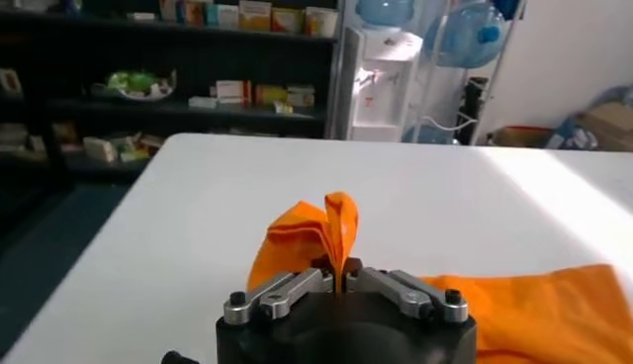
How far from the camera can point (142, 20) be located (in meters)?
1.486

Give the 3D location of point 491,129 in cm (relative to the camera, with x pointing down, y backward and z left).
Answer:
(-37.2, -214.8, -114.1)

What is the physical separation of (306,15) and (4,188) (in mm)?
1750

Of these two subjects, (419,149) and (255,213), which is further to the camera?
(419,149)

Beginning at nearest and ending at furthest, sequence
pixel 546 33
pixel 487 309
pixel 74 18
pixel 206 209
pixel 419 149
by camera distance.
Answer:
1. pixel 487 309
2. pixel 206 209
3. pixel 419 149
4. pixel 74 18
5. pixel 546 33

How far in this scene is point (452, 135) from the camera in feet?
6.297

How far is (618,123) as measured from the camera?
6.144ft

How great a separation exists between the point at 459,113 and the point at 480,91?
0.621 ft

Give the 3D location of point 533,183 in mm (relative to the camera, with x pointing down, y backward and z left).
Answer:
(-3, -572, -381)

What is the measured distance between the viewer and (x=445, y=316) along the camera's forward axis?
156mm

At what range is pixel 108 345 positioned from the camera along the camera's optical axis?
0.275 metres

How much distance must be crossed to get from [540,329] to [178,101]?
1.764m

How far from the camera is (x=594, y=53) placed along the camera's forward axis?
6.318 ft

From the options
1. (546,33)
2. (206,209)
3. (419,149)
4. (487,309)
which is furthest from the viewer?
(546,33)

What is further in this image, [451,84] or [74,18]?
[451,84]

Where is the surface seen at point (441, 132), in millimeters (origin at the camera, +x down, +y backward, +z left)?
(-311, -1907, -719)

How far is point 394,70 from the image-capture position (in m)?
1.507

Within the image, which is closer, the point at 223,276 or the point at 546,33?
the point at 223,276

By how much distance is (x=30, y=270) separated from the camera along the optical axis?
129.8cm

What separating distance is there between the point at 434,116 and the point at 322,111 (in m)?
0.732

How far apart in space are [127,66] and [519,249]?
1.949 metres

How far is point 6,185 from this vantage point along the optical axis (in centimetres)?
165.8

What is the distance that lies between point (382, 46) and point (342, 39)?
0.235 meters
